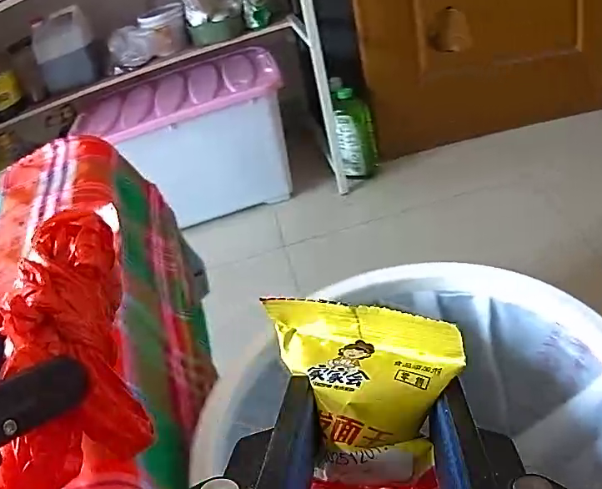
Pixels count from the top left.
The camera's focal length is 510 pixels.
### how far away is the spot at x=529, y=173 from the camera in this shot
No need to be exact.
About 1.18 m from the camera.

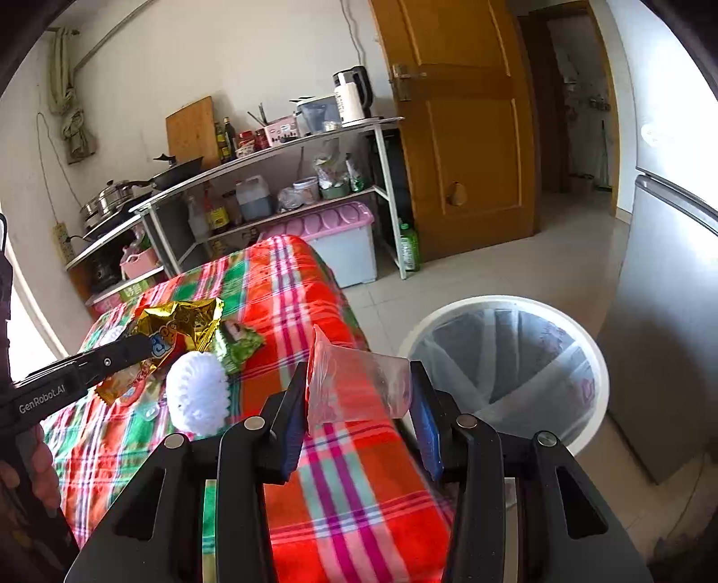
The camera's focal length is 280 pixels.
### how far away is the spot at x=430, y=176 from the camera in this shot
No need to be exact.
About 1.14 m from the camera.

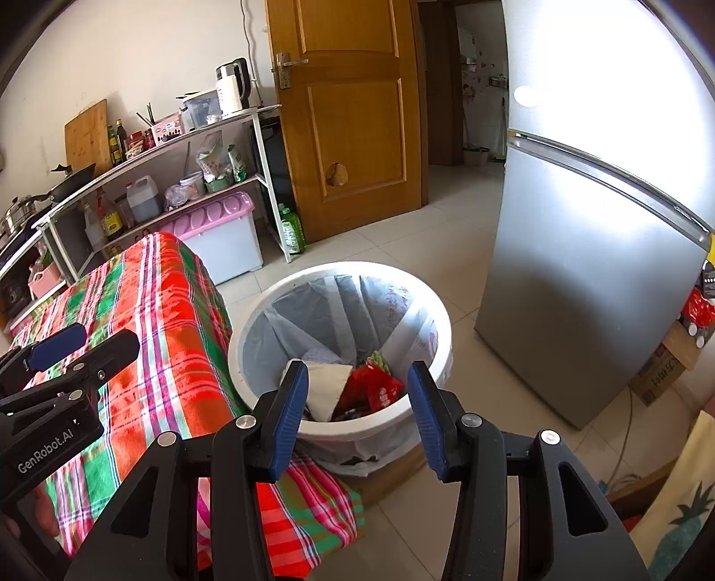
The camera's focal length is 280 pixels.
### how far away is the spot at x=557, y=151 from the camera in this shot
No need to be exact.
About 0.35 m from the camera.

